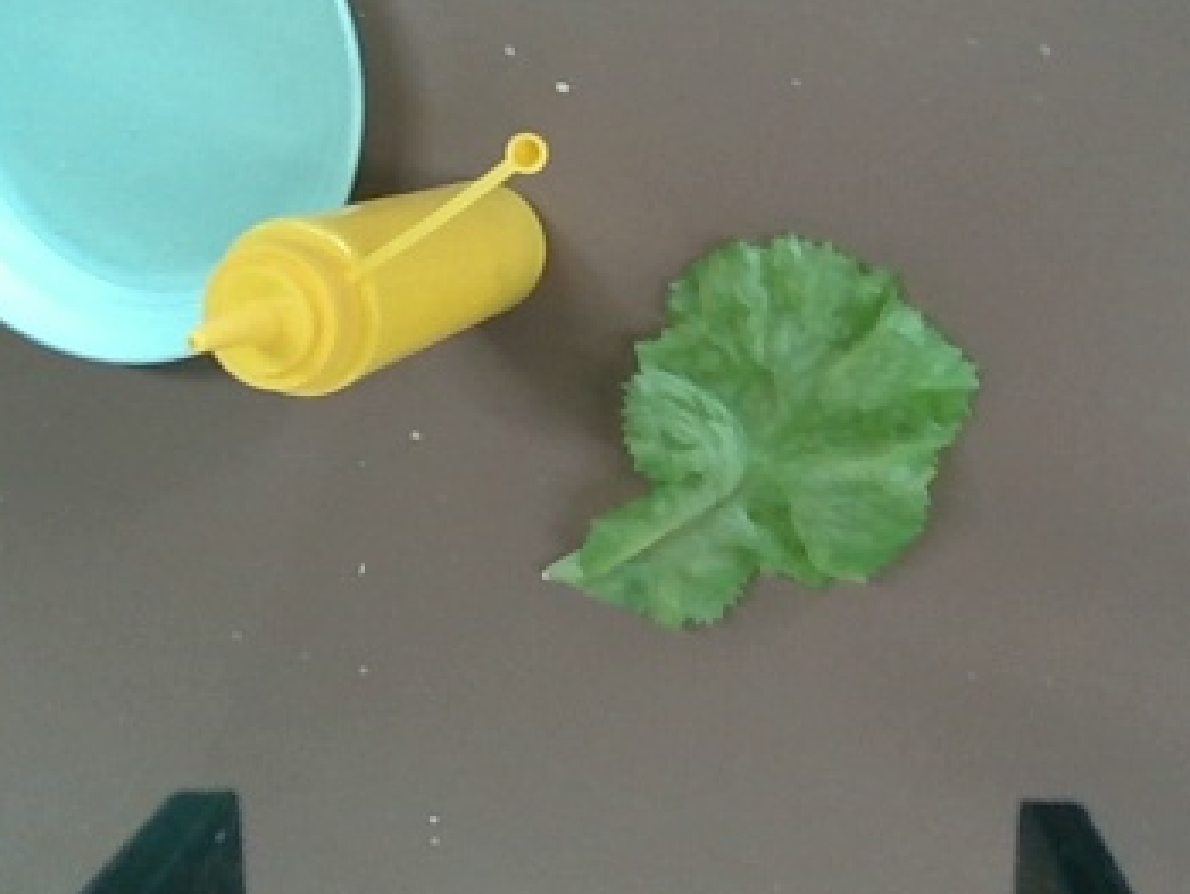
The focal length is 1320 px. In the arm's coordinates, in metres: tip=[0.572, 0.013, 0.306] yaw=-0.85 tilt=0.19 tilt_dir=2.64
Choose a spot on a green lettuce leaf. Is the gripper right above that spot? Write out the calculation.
Green lettuce leaf: pixel (792, 411)
Where the gripper would land: (845, 370)
Error right in the image ≈ -0.018 m
Error up in the image ≈ -0.016 m
Image right, in the arm's axes = (cos(yaw), sin(yaw)) = (cos(-0.85), sin(-0.85)) = (0.660, -0.751)
Image up, in the arm's axes = (-sin(yaw), cos(yaw)) = (0.751, 0.660)
Move = error right * image right + error up * image up = -0.018 * (0.660, -0.751) + (-0.016) * (0.751, 0.660) = (-0.024, 0.003) m
Goal = tip + move = (0.572, 0.013) + (-0.024, 0.003) = (0.548, 0.016) m
Length of the move = sqrt((-0.024)^2 + 0.003^2) = 0.024 m
Lined up (within 0.02 m)? 0.024 >= 0.02, so no
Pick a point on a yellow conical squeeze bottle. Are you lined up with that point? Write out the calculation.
Yellow conical squeeze bottle: pixel (322, 295)
Where the gripper would land: (845, 370)
Error right in the image ≈ -0.119 m
Error up in the image ≈ 0.043 m
Image right, in the arm's axes = (cos(yaw), sin(yaw)) = (cos(-0.85), sin(-0.85)) = (0.660, -0.751)
Image up, in the arm's axes = (-sin(yaw), cos(yaw)) = (0.751, 0.660)
Move = error right * image right + error up * image up = -0.119 * (0.660, -0.751) + 0.043 * (0.751, 0.660) = (-0.046, 0.118) m
Goal = tip + move = (0.572, 0.013) + (-0.046, 0.118) = (0.526, 0.131) m
Length of the move = sqrt((-0.046)^2 + 0.118^2) = 0.127 m
Lined up (within 0.02 m)? 0.127 >= 0.02, so no
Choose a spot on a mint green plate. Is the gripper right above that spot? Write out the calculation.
Mint green plate: pixel (110, 63)
Where the gripper would land: (845, 370)
Error right in the image ≈ -0.273 m
Error up in the image ≈ 0.108 m
Image right, in the arm's axes = (cos(yaw), sin(yaw)) = (cos(-0.85), sin(-0.85)) = (0.660, -0.751)
Image up, in the arm's axes = (-sin(yaw), cos(yaw)) = (0.751, 0.660)
Move = error right * image right + error up * image up = -0.273 * (0.660, -0.751) + 0.108 * (0.751, 0.660) = (-0.099, 0.276) m
Goal = tip + move = (0.572, 0.013) + (-0.099, 0.276) = (0.473, 0.289) m
Length of the move = sqrt((-0.099)^2 + 0.276^2) = 0.293 m
Lined up (within 0.02 m)? 0.293 >= 0.02, so no
